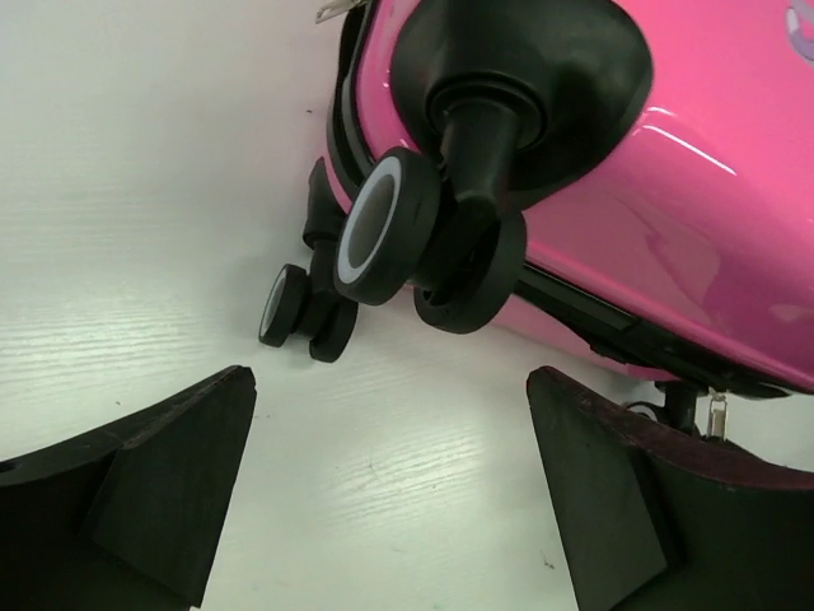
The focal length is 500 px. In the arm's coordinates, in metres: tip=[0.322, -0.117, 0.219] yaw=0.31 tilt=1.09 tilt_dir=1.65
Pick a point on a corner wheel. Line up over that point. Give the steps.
Corner wheel: pixel (382, 229)
Where the gripper would land: (279, 380)
Gap right in the picture ~ 0.000 m
Gap up in the picture ~ 0.045 m
Picture right, in the arm's axes = (cos(yaw), sin(yaw)) = (cos(0.31), sin(0.31)) = (0.952, 0.305)
Picture up, in the arm's axes = (-sin(yaw), cos(yaw)) = (-0.305, 0.952)
Move = gap right * picture right + gap up * picture up = 0.000 * (0.952, 0.305) + 0.045 * (-0.305, 0.952) = (-0.014, 0.043) m
Goal = tip + move = (0.322, -0.117) + (-0.014, 0.043) = (0.308, -0.074) m
Length of the move = sqrt((-0.014)**2 + 0.043**2) = 0.045 m
Lined up before the move (within 0.02 m)? 0.045 >= 0.02, so no
